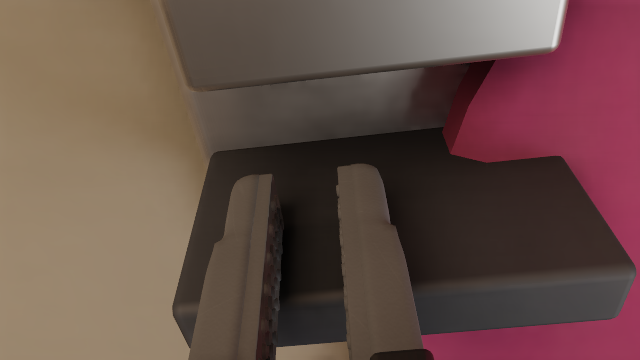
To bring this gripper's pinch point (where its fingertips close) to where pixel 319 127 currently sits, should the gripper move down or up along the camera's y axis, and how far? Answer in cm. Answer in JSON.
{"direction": "up", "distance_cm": 2.1}

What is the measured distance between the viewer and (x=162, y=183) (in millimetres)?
202

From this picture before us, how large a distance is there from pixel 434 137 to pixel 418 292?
0.200 ft

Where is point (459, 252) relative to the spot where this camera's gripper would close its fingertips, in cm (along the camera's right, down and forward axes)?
(3.7, 1.4, -0.9)

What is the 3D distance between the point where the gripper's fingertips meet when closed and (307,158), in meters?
0.030

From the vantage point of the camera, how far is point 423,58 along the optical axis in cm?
10.9

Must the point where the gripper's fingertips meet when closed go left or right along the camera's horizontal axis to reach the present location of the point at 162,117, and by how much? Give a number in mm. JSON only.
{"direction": "left", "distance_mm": 55}

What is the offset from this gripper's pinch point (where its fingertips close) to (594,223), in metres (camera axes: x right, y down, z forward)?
(0.071, 0.007, -0.007)

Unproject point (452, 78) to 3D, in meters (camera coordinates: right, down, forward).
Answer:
(0.041, -0.032, 0.154)

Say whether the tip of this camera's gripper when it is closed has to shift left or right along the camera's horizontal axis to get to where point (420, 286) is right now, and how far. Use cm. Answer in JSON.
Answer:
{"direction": "right", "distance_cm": 2.6}

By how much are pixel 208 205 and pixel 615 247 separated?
0.351ft

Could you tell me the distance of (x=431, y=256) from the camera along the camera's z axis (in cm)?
12.1

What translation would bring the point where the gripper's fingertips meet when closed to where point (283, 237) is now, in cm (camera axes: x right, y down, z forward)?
(-0.7, 1.2, 0.2)

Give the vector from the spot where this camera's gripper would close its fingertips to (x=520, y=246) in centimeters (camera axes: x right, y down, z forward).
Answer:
(5.1, 1.3, -1.0)

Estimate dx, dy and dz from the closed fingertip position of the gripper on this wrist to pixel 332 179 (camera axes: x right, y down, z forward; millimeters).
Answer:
(7, -4, 19)

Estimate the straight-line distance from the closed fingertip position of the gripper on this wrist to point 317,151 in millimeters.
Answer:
33

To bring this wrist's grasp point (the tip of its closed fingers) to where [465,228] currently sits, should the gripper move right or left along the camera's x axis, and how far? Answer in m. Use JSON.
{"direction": "right", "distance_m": 0.040}

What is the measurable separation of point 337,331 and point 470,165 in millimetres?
62

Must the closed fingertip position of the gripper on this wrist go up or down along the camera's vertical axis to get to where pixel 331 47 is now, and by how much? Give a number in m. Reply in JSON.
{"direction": "up", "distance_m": 0.032}

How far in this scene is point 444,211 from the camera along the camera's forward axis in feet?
0.436
